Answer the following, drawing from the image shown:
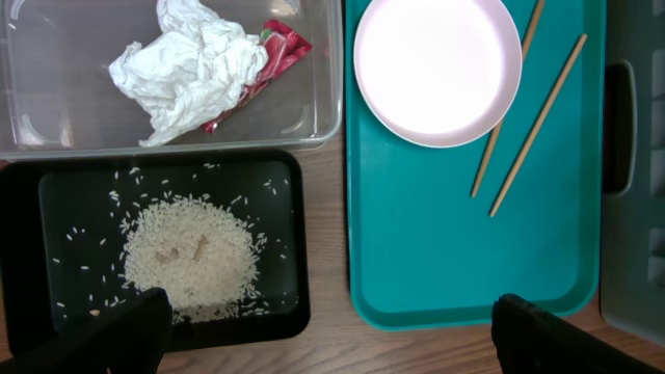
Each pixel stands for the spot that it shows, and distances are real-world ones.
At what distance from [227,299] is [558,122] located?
1.412 feet

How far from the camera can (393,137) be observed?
0.373 m

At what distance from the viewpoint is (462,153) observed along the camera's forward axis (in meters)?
0.384

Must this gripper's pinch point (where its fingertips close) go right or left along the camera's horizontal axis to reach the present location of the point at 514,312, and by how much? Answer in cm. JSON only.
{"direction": "right", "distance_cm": 4.7}

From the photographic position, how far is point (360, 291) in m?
0.373

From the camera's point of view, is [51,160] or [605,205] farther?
[605,205]

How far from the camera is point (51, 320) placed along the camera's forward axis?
1.108 ft

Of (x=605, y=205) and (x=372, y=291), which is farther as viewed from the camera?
(x=605, y=205)

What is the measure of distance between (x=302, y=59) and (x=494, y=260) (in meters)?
0.316

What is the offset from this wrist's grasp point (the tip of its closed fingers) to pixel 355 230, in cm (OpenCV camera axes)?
(2.5, 1.2, 27.2)

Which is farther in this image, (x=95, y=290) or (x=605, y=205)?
(x=605, y=205)

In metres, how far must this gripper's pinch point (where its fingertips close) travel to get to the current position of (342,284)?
0.292

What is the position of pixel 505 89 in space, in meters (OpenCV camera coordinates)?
(0.191, -0.109, 0.372)

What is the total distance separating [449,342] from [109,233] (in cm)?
39.4

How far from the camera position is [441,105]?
0.374 metres

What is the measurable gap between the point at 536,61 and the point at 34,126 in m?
0.539

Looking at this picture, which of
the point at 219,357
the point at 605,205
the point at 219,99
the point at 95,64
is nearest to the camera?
the point at 219,99

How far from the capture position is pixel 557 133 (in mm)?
398

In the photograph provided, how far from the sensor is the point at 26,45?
319 millimetres

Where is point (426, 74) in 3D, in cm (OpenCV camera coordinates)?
(10.2, -12.6, 37.1)

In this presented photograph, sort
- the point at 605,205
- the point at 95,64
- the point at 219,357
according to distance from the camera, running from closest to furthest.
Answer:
the point at 95,64, the point at 219,357, the point at 605,205

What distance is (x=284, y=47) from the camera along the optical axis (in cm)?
32.2

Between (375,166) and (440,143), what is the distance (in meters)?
0.073

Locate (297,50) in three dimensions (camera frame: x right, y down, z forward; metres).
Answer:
(-0.035, -0.136, 0.332)

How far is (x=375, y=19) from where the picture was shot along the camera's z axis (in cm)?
35.1

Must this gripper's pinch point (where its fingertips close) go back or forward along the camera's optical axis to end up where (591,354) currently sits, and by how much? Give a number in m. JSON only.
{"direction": "back", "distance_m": 0.033}
